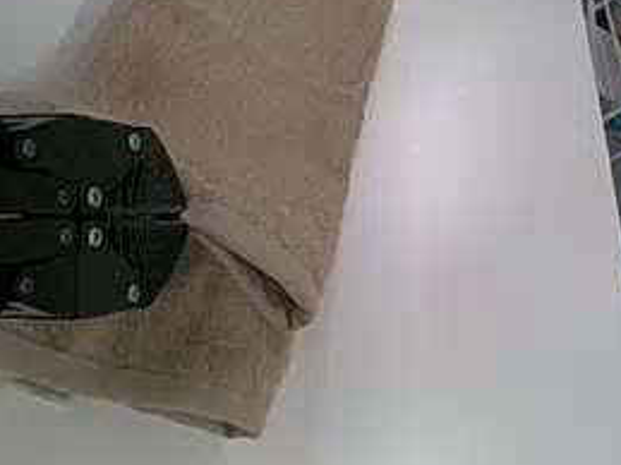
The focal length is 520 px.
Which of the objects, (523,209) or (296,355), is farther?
(523,209)

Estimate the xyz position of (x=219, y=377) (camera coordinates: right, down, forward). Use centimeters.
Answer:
(-4.7, 7.6, 28.3)

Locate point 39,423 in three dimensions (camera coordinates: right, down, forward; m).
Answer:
(-0.123, 0.087, 0.254)

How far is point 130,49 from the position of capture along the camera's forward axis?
1.106 feet

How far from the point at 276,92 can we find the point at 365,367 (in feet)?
0.663

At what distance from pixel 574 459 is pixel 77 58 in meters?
0.445

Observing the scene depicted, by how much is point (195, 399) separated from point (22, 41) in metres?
0.233

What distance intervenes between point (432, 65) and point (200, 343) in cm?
33.6

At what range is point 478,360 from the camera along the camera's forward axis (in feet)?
1.237

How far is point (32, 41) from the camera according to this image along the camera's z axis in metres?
0.324

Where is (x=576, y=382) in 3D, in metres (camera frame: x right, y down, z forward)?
(0.220, 0.124, 0.413)

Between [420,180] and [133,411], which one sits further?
[420,180]

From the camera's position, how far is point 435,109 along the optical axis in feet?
1.498

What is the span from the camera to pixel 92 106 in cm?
31.6

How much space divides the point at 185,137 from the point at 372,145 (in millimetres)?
147

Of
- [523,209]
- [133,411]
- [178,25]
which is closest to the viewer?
[133,411]

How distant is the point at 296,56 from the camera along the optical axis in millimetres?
398

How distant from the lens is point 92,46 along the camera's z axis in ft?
1.081

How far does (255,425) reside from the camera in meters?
0.284

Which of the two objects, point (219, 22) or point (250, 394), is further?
point (219, 22)

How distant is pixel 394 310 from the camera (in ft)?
1.185

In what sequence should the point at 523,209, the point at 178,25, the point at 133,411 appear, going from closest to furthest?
the point at 133,411 < the point at 178,25 < the point at 523,209

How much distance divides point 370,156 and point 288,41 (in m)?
0.109
